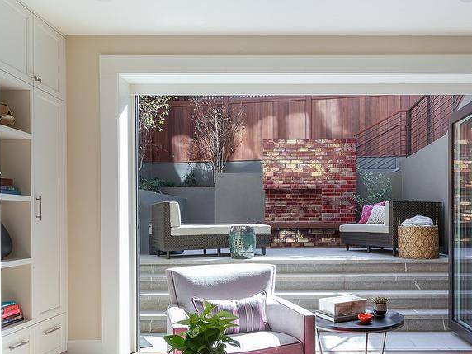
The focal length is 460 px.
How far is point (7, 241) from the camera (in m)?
2.97
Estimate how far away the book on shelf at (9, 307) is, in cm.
297.5
